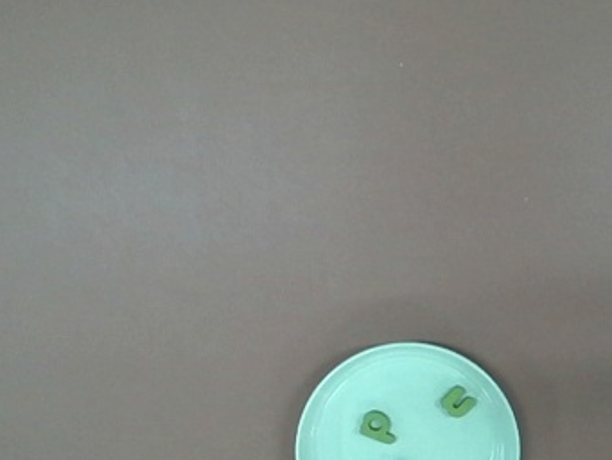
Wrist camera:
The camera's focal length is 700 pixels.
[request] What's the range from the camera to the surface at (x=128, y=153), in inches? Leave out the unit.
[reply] 25.6
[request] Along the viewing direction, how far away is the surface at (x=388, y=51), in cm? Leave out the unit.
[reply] 62.0
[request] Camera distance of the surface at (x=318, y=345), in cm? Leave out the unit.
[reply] 63.1
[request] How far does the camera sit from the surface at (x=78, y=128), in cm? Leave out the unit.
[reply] 65.7
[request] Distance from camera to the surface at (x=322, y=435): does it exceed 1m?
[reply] No.
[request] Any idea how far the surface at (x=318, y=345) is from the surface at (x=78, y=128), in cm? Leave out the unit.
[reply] 28.7
